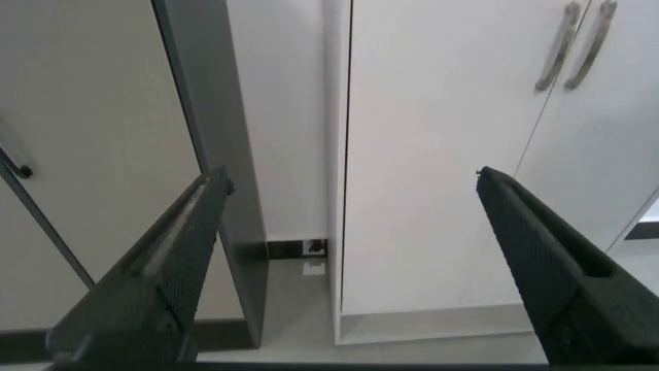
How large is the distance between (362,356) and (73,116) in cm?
65.5

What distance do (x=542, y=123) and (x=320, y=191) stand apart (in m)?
0.459

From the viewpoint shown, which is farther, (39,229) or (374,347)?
(374,347)

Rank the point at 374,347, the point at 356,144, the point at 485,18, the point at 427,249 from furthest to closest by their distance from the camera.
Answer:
the point at 374,347, the point at 427,249, the point at 356,144, the point at 485,18

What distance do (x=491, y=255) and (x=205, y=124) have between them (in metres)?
0.487

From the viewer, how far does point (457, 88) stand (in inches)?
14.35

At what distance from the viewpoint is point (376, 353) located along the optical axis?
2.336 ft

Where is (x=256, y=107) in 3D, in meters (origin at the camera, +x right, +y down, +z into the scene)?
(-0.135, -0.155, 0.631)

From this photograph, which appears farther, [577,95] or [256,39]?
[256,39]

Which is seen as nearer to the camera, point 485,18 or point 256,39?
point 485,18

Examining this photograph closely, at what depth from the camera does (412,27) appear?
322 millimetres

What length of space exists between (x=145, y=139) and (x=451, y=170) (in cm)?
37.7

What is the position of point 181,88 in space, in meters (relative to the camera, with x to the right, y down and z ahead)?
(-0.154, -0.107, 0.351)

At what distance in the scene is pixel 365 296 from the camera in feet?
2.048

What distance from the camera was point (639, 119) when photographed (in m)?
0.404

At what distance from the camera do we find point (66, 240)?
0.477 m

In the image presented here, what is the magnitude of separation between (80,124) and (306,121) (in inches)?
14.69

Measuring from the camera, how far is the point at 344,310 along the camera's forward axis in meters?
0.652

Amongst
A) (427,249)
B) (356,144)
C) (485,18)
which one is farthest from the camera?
(427,249)

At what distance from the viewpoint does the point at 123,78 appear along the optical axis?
34.1 centimetres

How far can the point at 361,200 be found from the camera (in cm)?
46.5

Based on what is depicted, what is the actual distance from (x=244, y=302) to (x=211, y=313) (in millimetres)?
75

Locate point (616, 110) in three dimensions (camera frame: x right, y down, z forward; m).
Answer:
(0.342, -0.095, 0.395)
